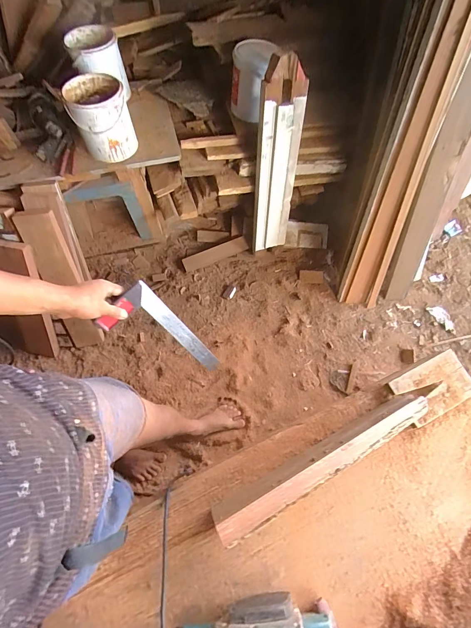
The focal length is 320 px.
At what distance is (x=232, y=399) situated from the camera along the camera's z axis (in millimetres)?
1358

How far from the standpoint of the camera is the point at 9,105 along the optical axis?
3.817 ft

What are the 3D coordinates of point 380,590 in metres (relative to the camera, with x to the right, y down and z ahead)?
(0.280, 0.537, 0.624)

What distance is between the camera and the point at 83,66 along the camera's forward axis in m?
1.124

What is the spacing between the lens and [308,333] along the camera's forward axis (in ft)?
4.882

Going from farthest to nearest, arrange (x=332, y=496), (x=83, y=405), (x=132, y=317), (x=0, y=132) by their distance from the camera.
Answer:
(x=132, y=317)
(x=0, y=132)
(x=332, y=496)
(x=83, y=405)

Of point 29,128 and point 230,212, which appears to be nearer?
point 29,128

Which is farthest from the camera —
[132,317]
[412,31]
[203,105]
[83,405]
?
[132,317]

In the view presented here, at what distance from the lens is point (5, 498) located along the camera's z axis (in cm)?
27.5

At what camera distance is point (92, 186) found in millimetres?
1238

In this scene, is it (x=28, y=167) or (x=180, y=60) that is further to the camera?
(x=180, y=60)

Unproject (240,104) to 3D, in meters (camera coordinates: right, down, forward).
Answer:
(0.019, -0.812, 1.246)

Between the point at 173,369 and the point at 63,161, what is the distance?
86.2 centimetres

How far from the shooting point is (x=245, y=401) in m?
1.351

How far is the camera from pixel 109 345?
1392mm

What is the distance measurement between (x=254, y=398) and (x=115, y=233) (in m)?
1.001

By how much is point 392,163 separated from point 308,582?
1220 mm

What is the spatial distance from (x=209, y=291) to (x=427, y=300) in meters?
1.061

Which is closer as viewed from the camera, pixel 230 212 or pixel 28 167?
pixel 28 167

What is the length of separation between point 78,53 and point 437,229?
1.720m

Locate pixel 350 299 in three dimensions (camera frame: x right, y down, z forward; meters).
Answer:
(0.540, -0.070, 1.516)

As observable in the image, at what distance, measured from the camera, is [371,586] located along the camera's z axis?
627 mm

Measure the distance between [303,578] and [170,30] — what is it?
178.9 centimetres
